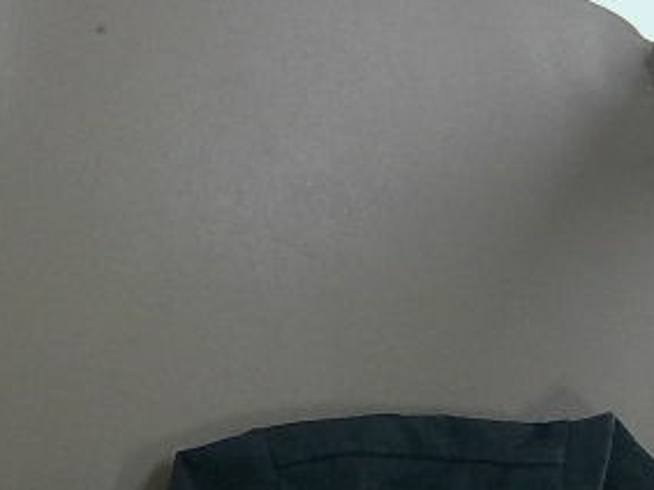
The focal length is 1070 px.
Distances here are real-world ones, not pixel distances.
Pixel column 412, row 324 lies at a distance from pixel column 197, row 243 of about 3 inches.
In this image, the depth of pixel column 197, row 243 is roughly 14 inches.
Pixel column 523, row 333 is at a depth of 16 inches.
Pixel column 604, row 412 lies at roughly 17 inches from the camera.
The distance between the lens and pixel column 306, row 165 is 15 inches.
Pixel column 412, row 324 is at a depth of 15 inches.
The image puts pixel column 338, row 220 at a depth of 15 inches.
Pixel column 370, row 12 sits 17 inches from the camera.
